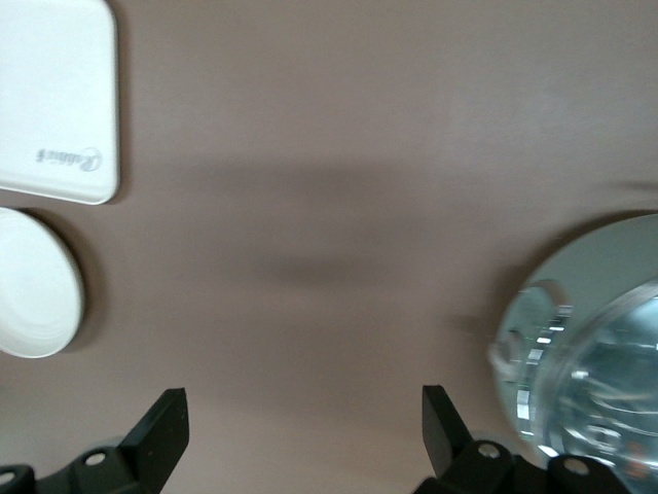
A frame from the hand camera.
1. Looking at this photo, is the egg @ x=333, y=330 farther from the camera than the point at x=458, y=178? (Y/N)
I'd need a view that shows the egg, and this one doesn't.
